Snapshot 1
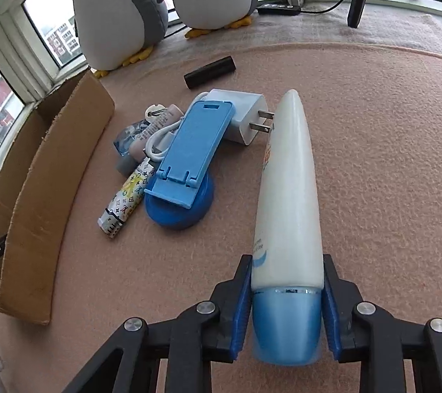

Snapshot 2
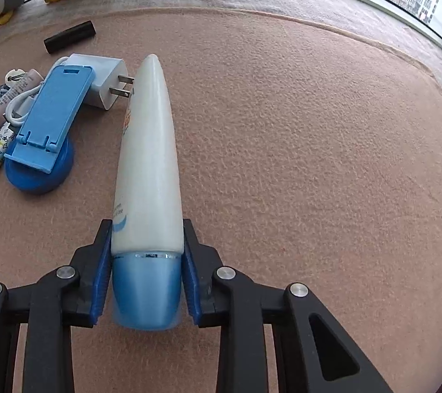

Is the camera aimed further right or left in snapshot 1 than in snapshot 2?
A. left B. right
A. left
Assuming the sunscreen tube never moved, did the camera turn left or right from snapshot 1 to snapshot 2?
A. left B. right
B. right
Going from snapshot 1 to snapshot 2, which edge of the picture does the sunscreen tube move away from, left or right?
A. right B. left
A. right
